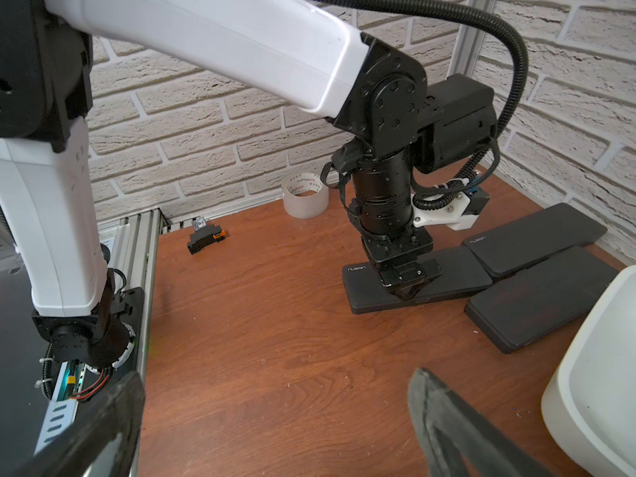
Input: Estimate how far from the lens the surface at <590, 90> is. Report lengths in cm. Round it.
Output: Somewhere near 47 centimeters.
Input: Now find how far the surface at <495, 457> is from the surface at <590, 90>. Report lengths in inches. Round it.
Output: roughly 23 inches
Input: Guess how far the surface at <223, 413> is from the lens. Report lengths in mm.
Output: Looks like 325 millimeters.
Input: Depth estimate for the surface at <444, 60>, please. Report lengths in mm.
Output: It's 628 millimeters away.
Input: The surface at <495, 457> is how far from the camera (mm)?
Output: Approximately 72 millimeters.
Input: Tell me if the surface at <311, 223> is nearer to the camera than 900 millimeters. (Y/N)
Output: Y
